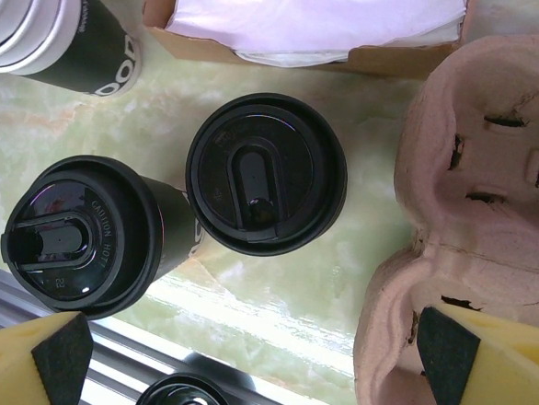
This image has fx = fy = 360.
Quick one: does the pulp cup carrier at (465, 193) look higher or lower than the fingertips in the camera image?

Higher.

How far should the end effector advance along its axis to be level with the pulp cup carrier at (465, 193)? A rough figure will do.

Approximately 117 mm.

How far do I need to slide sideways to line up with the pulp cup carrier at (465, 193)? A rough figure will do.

126 mm right.

